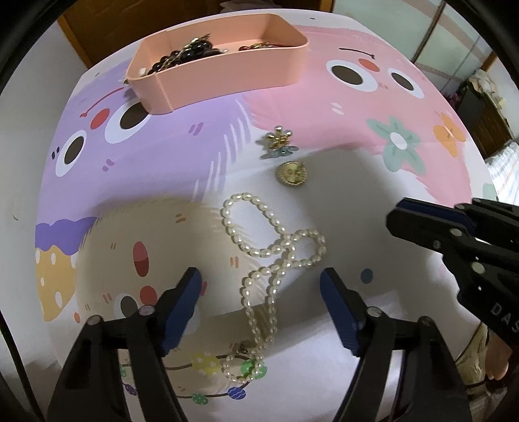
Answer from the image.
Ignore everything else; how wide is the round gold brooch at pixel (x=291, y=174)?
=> Probably around 2.3 cm.
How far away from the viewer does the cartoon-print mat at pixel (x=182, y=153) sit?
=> The depth is 14.5 cm.
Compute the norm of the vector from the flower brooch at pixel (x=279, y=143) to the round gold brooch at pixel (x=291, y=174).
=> They're about 2.4 cm apart.
